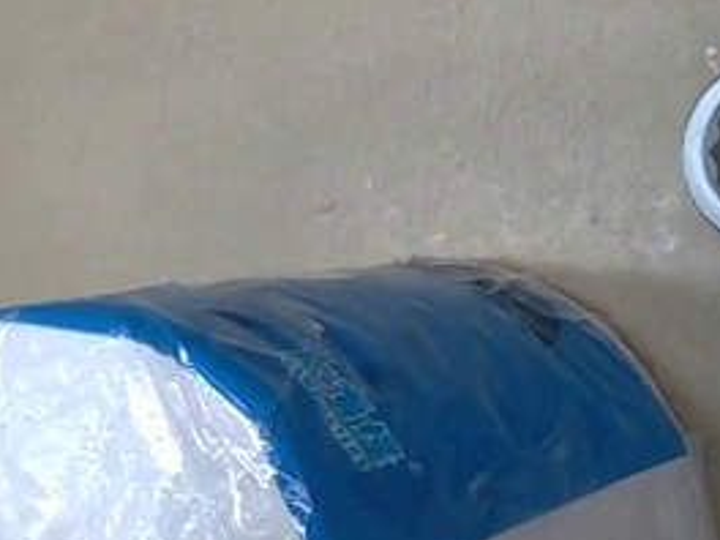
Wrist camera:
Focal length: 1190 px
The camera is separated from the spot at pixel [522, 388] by 16.8 centimeters.
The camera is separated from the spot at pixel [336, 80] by 25.2 centimeters.
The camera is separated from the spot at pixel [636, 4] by 21.3 centimeters.
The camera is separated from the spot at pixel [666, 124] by 21.0 centimeters.
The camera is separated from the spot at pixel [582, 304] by 22.0 centimeters.
